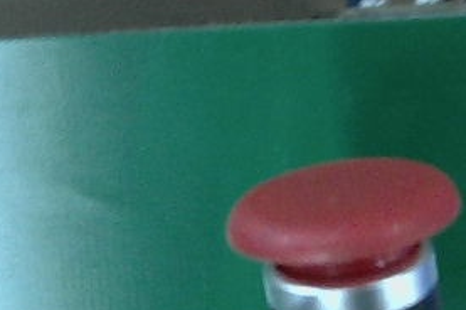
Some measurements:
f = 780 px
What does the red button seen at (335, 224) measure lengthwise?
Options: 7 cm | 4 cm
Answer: 4 cm
